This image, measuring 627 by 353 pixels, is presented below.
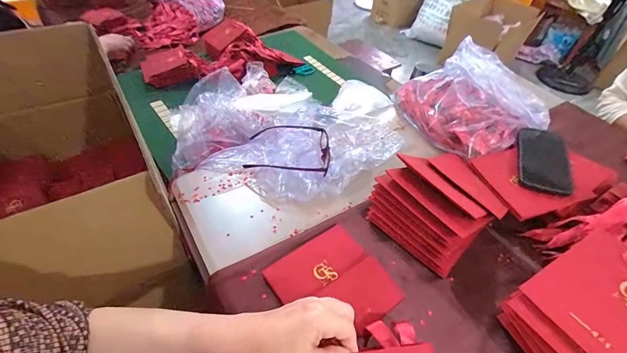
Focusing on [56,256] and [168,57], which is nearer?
[56,256]

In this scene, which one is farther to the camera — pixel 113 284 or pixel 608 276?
pixel 113 284

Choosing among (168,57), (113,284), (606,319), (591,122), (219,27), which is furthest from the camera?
(219,27)

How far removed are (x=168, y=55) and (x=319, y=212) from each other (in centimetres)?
102.8

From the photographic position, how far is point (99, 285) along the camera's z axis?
0.502 metres

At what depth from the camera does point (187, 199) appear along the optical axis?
52.5 centimetres

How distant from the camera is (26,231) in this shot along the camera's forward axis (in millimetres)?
435

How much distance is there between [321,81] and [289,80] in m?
0.266

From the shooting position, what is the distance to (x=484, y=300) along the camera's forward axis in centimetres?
43.9

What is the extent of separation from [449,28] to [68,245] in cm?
275.6

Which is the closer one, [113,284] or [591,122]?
[113,284]

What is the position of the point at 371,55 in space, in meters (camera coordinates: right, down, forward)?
(0.378, -0.795, 2.109)

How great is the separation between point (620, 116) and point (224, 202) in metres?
1.015

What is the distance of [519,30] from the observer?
2354 millimetres

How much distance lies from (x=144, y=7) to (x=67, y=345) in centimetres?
166.5

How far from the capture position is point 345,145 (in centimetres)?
62.5

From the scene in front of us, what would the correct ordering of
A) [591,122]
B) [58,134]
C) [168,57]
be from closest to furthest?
[58,134] < [591,122] < [168,57]

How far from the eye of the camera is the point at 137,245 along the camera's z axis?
1.685ft

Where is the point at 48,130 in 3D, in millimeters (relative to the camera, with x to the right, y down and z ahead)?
(-512, -89, 621)

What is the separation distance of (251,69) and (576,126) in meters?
0.931

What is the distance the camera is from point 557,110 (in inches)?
31.46

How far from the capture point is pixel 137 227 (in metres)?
0.504

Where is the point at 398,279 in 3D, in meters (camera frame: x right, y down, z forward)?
(0.119, 0.145, 0.450)
